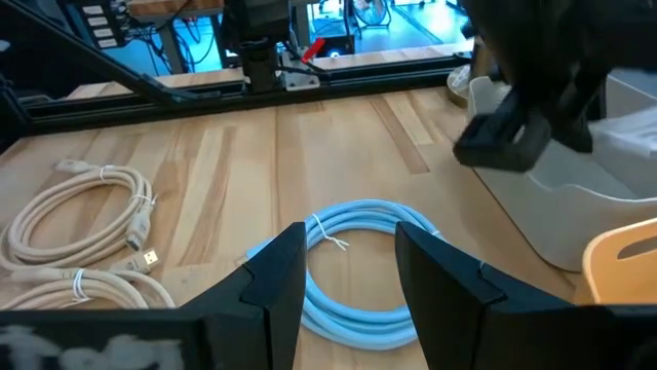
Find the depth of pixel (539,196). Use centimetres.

25.3

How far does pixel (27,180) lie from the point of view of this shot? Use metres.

0.392

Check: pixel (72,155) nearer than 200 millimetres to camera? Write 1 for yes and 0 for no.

0

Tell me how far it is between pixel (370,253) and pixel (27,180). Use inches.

16.2

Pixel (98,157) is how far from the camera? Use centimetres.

42.1

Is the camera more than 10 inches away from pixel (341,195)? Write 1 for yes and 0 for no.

1

